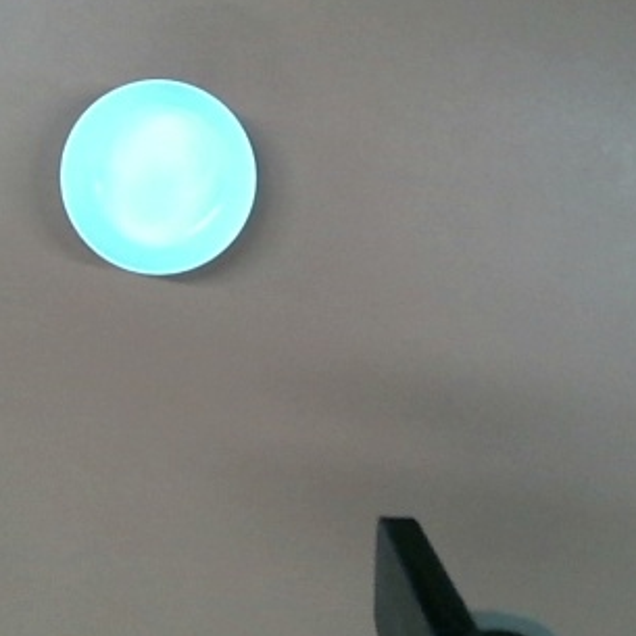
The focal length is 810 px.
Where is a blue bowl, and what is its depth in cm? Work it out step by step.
Location: (157, 159)
Edge pixels: (61, 177), (255, 177)
Apparent size = 255 − 61 = 194 px
Actual size ≈ 12.3 cm
Depth = focal length × actual size / apparent size = 810 × 12.3 / 194 = 51.4 cm
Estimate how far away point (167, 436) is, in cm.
55.5
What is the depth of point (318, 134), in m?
0.536
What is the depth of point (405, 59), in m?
0.531
